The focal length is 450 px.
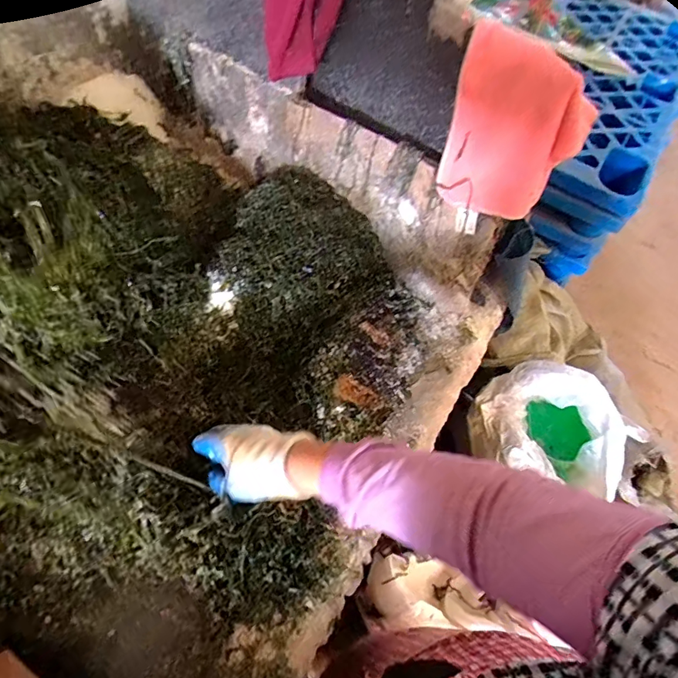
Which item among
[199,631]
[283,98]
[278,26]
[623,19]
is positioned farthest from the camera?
[623,19]

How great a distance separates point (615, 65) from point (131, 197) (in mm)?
1777

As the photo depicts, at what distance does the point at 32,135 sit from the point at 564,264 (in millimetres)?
1340

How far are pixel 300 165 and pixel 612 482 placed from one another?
3.149ft

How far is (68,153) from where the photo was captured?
65.0 centimetres

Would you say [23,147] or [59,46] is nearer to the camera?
[23,147]

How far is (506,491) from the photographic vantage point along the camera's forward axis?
1.146 ft

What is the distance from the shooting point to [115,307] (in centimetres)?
64.1

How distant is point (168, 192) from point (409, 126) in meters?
0.433

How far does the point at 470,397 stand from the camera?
156.6cm

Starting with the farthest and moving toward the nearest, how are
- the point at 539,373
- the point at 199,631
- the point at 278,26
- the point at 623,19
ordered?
the point at 623,19 → the point at 539,373 → the point at 278,26 → the point at 199,631

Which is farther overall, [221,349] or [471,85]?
[221,349]

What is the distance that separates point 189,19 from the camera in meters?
0.849

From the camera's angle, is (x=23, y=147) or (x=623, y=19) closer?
(x=23, y=147)

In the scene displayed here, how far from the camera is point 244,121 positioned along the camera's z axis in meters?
0.872

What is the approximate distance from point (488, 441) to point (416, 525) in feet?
2.599

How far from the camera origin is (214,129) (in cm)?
92.0

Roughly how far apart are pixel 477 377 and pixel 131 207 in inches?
47.85

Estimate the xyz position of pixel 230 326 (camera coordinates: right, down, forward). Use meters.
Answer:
(-0.171, -0.020, 0.717)

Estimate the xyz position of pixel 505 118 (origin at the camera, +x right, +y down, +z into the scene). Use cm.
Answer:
(22.8, -30.1, 61.8)

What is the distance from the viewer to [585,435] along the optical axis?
1.128 meters

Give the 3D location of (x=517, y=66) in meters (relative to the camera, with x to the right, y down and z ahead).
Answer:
(0.224, -0.342, 0.569)

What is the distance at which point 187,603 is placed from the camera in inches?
20.35
